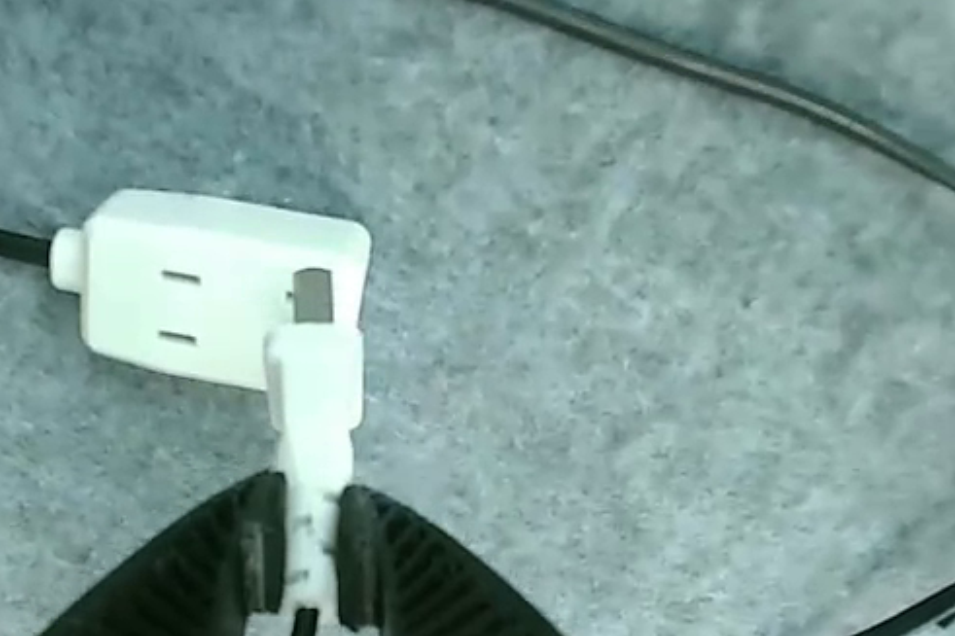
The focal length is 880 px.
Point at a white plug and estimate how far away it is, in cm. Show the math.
Location: (183, 277)
Edges: (51, 261), (357, 314)
Span in the image = √((357 - 51)² + (314 - 261)²) = 311 px
Actual span ≈ 5.6 cm
Distance = focal length · actual span / span in the image = 880 · 5.6 / 311 = 15.8 cm
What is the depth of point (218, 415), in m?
0.183
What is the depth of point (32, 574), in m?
0.200
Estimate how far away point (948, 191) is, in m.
0.160
